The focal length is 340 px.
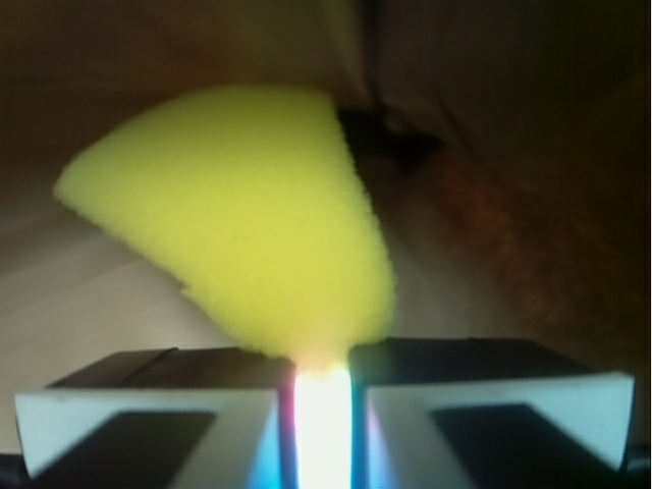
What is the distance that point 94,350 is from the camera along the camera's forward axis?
9.7 centimetres

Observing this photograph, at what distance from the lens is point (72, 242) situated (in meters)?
0.100

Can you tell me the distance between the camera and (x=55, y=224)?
3.83 inches

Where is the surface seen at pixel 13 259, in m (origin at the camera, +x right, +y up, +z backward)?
(-0.089, -0.003, -0.094)

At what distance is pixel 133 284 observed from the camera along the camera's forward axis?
10.3 centimetres

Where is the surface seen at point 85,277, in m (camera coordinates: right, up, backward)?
(-0.070, -0.009, -0.101)

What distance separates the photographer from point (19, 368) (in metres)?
0.092

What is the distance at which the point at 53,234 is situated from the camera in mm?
98

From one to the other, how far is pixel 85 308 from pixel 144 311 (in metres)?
0.018

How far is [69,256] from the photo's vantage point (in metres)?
0.100

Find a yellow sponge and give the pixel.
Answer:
(245,214)

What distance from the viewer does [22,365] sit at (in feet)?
0.302
